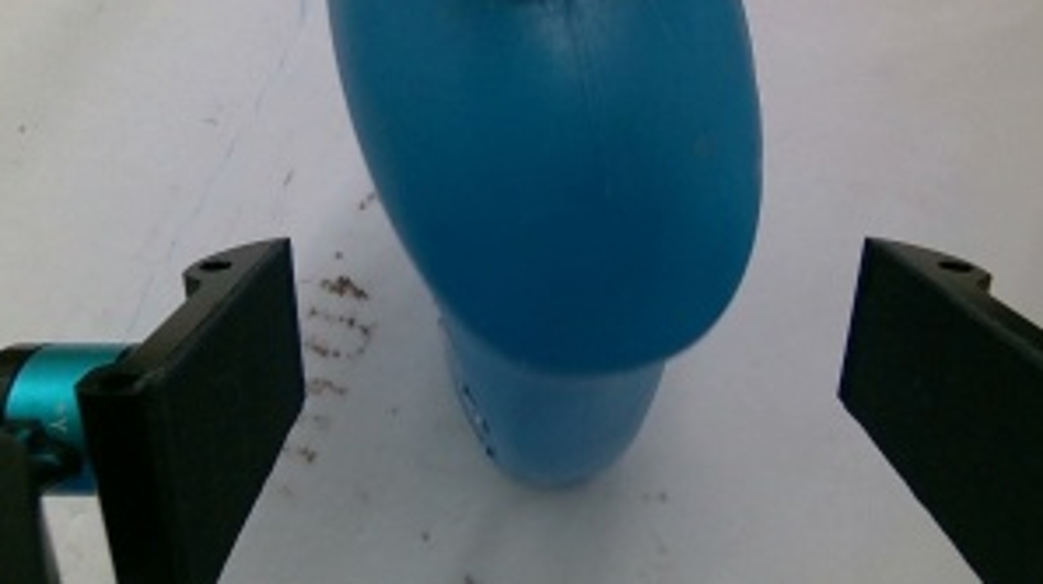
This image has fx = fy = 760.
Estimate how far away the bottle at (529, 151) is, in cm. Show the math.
True size: about 4.8 cm
Edge pixels: (379, 189), (759, 94)
Apparent size = sqrt((759 - 379)^2 + (189 - 94)^2) = 392 px
Depth = focal length * true size / apparent size = 760 * 4.8 / 392 = 9.3 cm
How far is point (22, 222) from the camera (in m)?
0.266
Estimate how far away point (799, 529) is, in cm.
22.5
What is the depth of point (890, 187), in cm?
26.5
